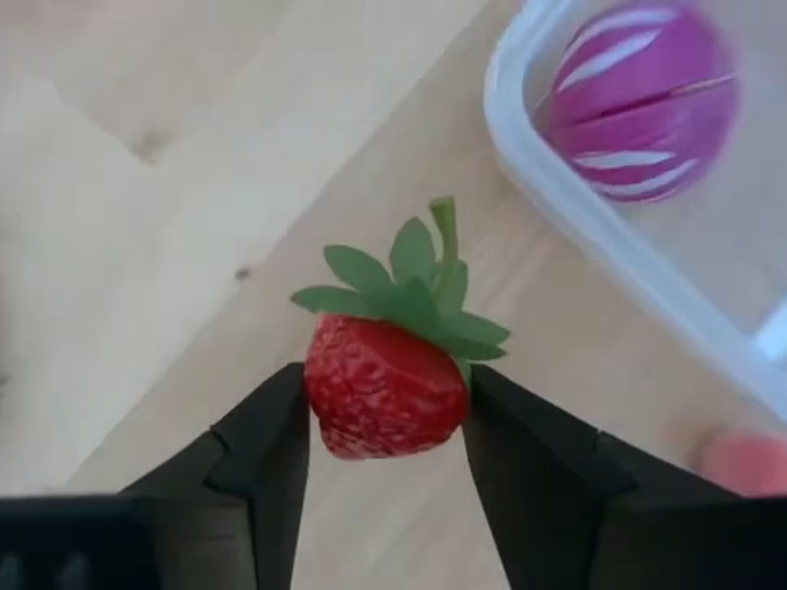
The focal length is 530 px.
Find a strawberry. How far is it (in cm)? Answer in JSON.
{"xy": [399, 338], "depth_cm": 9.0}
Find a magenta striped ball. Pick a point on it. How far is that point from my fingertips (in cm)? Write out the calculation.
Where the fingertips would meet: pixel (392, 393), depth ≈ 11.0 cm
Magenta striped ball: pixel (646, 84), depth ≈ 12.8 cm
Forward = object depth - fingertip depth = 12.8 - 11.0 = 1.8 cm
Right of the fingertips ≈ 6.4 cm
Down from the fingertips ≈ -7.2 cm
Distance = √(forward² + right² + down²) = √(1.8² + 6.4² + (-7.2)²) = 9.8 cm
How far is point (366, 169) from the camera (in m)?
0.174
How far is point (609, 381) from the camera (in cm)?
17.8
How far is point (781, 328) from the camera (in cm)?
17.9
